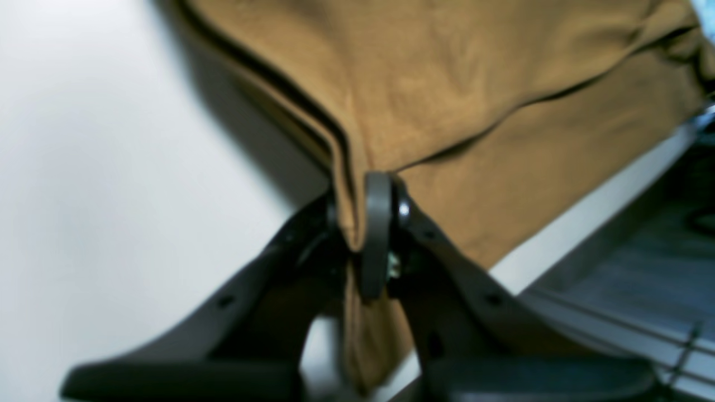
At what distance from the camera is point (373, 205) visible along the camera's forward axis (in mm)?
93

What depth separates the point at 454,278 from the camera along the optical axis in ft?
0.23

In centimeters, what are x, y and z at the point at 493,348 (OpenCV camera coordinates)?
(2.3, 2.6, 5.4)

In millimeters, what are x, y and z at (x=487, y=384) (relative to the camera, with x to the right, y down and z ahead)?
(16, 24, 40)

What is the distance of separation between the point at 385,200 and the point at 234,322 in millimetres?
54

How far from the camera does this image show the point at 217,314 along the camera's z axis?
0.06m

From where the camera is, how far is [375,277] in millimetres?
98

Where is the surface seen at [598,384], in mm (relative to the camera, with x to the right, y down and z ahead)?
(32, 25, 41)

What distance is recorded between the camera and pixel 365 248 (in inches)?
3.74

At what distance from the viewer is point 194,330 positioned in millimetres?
56

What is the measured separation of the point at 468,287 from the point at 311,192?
86 mm

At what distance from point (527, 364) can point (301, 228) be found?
0.218ft

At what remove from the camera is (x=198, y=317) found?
0.194ft

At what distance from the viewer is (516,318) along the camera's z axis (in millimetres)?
59

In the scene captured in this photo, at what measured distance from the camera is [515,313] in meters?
0.06
